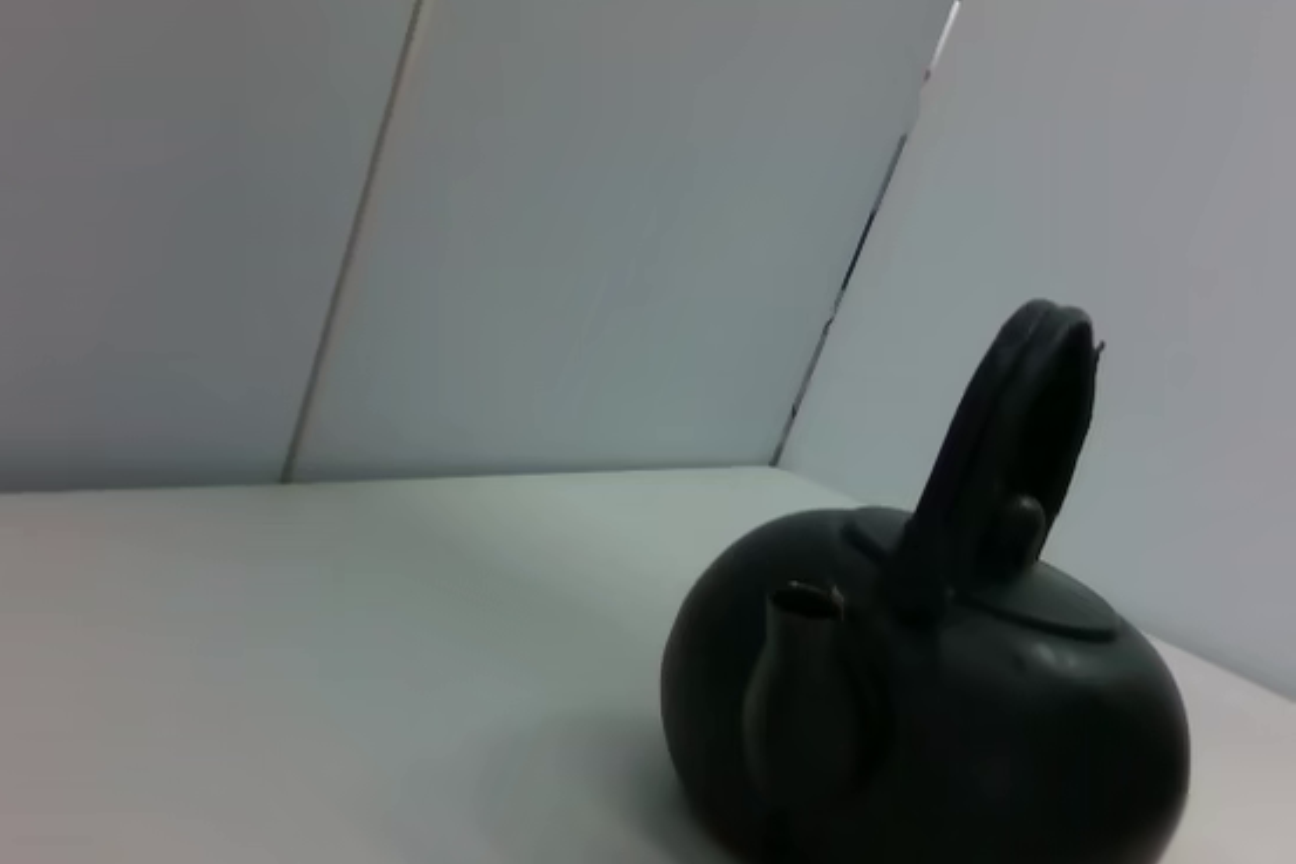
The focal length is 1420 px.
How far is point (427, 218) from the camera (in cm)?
53.7
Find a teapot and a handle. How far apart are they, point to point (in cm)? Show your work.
Teapot: pixel (917, 724), depth ~ 31.8 cm
Handle: pixel (1001, 474), depth ~ 33.2 cm
Offset across the image ~ 6.1 cm
Depth offset = 33.2 - 31.8 = 1.4 cm
Total distance = sqrt(offset across the image**2 + depth offset**2) = sqrt(6.1**2 + 1.4**2) = 6.3 cm
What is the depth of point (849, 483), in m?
0.836
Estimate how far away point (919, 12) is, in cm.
74.6
